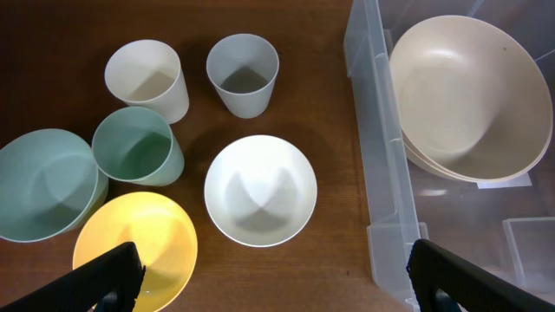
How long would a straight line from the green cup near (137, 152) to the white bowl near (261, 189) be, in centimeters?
15.6
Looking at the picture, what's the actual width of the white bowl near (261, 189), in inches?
4.8
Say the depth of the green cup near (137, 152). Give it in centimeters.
33.9
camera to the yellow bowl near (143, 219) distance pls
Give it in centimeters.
32.6
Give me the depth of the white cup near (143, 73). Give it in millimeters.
337
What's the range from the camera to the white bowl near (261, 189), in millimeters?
345
